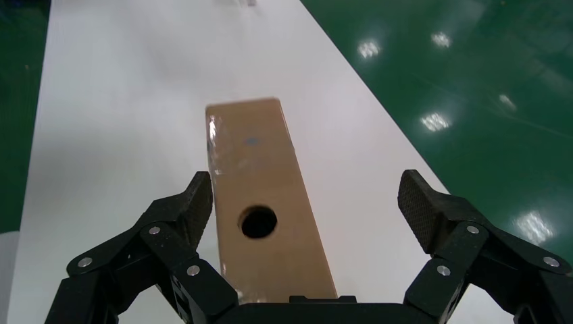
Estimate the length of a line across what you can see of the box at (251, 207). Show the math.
True size ≈ 5.1 cm
Endpoints: (216, 218), (306, 191)
Apparent size = √((306 − 216)² + (218 − 191)²) = 94 px
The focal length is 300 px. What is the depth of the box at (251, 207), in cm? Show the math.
Distance from the camera = focal length × true size / apparent size = 300 × 5.1 / 94 = 16.3 cm
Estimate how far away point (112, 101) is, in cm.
51.4
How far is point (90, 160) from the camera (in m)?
0.44
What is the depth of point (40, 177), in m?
0.42
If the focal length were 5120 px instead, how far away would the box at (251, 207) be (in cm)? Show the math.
Distance from the camera = focal length × true size / apparent size = 5120 × 5.1 / 94 = 277.8 cm
